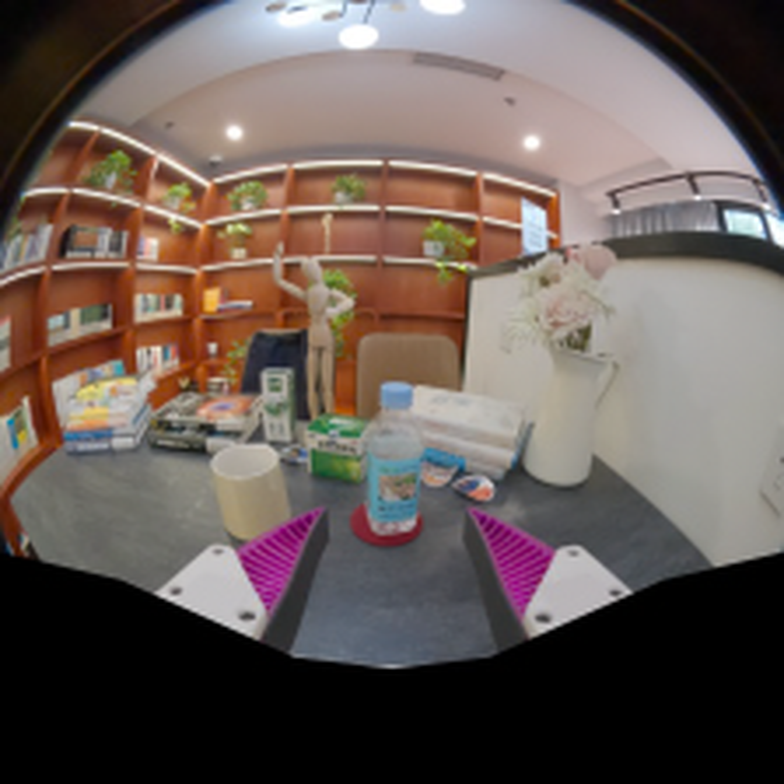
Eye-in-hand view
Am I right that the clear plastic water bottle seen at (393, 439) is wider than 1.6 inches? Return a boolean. True
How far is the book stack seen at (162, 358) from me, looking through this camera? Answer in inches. About 76.3 inches
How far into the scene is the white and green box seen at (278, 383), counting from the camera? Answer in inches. About 20.1 inches
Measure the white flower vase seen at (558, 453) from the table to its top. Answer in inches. About 7.7 inches
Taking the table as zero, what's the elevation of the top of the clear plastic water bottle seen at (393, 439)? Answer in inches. About 6.5 inches
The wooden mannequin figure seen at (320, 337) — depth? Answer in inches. About 19.4 inches
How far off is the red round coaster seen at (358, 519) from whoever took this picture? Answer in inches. About 13.7 inches
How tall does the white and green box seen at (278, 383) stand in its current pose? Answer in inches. About 5.1 inches
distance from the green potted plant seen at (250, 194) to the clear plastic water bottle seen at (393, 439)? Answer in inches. About 101.6 inches
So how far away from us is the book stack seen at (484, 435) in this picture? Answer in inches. About 17.7 inches
